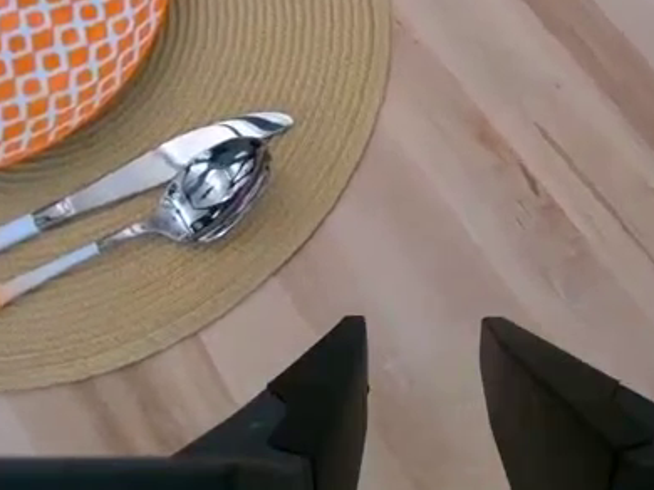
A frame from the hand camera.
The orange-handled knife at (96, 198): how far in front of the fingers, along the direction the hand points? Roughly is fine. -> about 15 centimetres
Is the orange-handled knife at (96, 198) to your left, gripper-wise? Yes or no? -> yes
